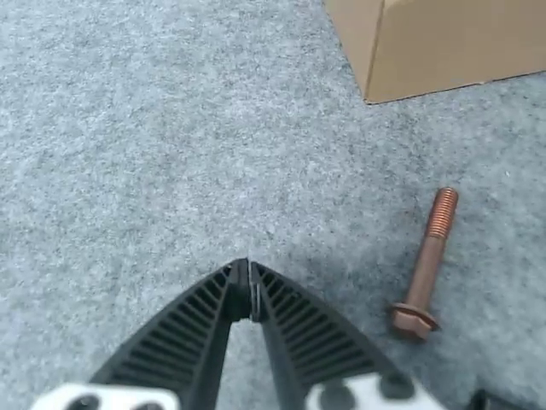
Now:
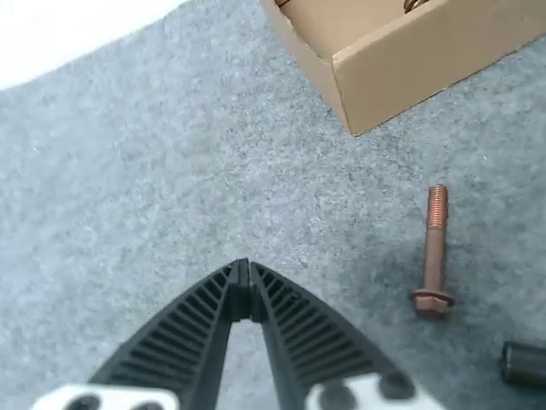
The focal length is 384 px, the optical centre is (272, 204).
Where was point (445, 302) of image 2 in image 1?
[429, 327]
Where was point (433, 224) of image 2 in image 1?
[435, 231]
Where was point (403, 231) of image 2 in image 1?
[395, 229]
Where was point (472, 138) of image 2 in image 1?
[497, 148]
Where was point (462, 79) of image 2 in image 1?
[503, 78]
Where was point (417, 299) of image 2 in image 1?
[398, 314]
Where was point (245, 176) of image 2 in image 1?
[224, 110]
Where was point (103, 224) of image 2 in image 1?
[28, 114]
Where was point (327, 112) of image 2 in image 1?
[341, 67]
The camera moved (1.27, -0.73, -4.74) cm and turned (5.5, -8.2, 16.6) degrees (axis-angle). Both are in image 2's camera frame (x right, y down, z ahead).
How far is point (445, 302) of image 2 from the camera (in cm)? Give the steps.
Match in image 1: (429, 327)
Lens distortion: small
Without the rotation = (429, 327) rotated by (-5.5, 8.2, -16.6) degrees = (542, 315)
Parallax in x = 542 − 445 = 97 px
Pixels from centre = 542 − 272 = 270 px
Depth = (focal length × move right − pixels from centre × move ahead) / parallax = (384 × 1.27 − 270 × (-4.74)) / 97 = (487.68 − (-1279.8)) / 97 = 1767.48 / 97 = 18.2 cm
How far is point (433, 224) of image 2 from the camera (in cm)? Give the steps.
Match in image 1: (435, 231)
Lens distortion: small
Without the rotation = (435, 231) rotated by (-5.5, 8.2, -16.6) degrees = (512, 211)
Parallax in x = 512 − 433 = 79 px
Pixels from centre = 512 − 272 = 240 px
Depth = (focal length × move right − pixels from centre × move ahead) / parallax = (384 × 1.27 − 240 × (-4.74)) / 79 = (487.68 − (-1137.6)) / 79 = 1625.28 / 79 = 20.6 cm
